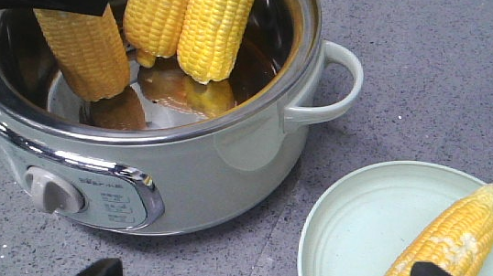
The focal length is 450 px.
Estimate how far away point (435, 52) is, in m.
0.511
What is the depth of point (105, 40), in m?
0.331
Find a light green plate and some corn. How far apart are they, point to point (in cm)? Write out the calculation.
Light green plate: pixel (372, 212), depth ≈ 37.8 cm
Corn: pixel (84, 43), depth ≈ 31.9 cm
Difference across the image ≈ 24.8 cm
Depth difference = 37.8 - 31.9 = 5.9 cm
Total distance = √(difference across the image² + depth difference²) = √(24.8² + 5.9²) = 25.5 cm
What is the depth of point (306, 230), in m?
0.345
